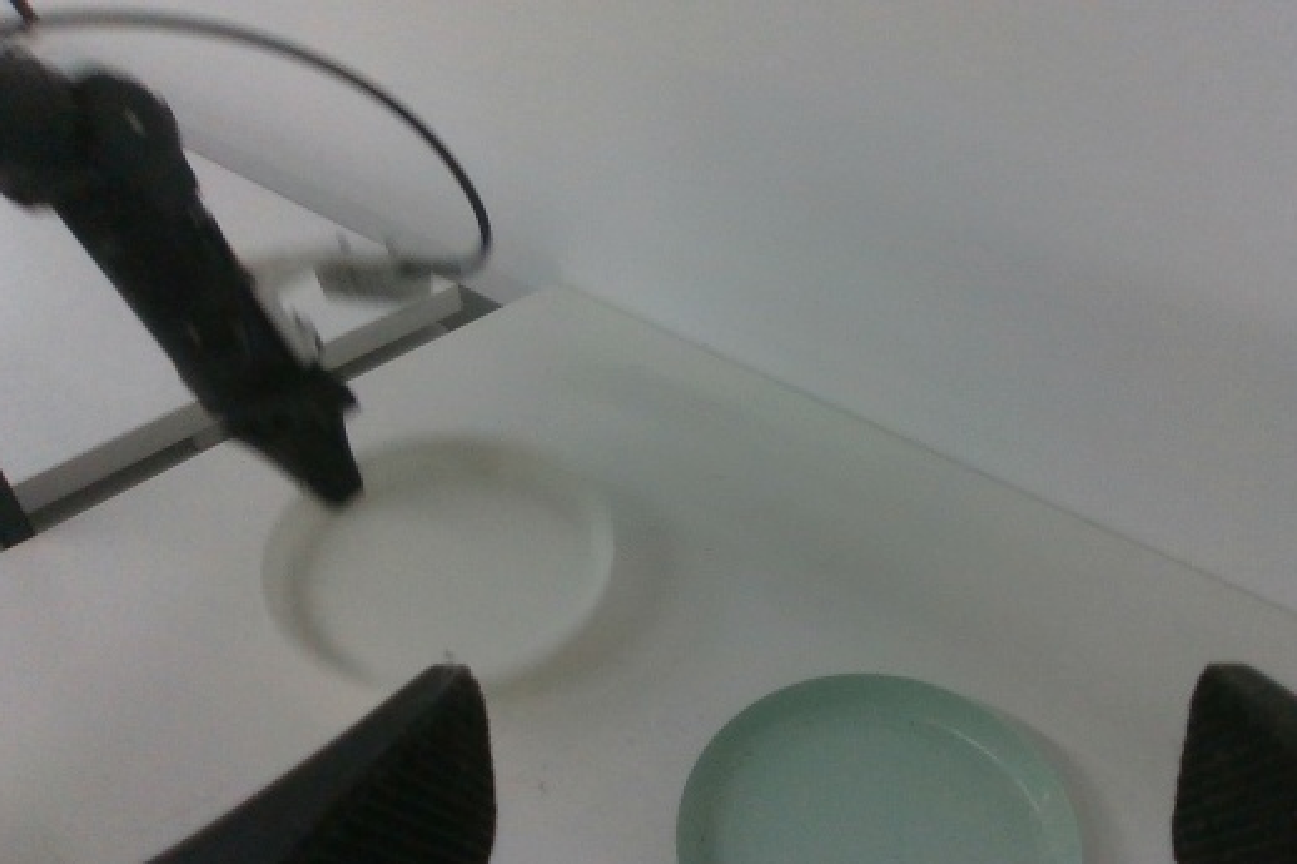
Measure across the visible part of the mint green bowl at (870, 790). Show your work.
True size ≈ 18.3 cm
Edge pixels: (687, 787), (1062, 787)
Size in pixels = 1062 - 687 = 375 px
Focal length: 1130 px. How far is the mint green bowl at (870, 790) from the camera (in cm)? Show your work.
Distance from the camera = focal length × true size / size in pixels = 1130 × 18.3 / 375 = 55.1 cm
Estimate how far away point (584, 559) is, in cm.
69.2
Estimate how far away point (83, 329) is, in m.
0.883
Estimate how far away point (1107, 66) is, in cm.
59.6
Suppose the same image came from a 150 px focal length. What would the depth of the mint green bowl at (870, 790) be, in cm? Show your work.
Distance from the camera = focal length × true size / size in pixels = 150 × 18.3 / 375 = 7.3 cm
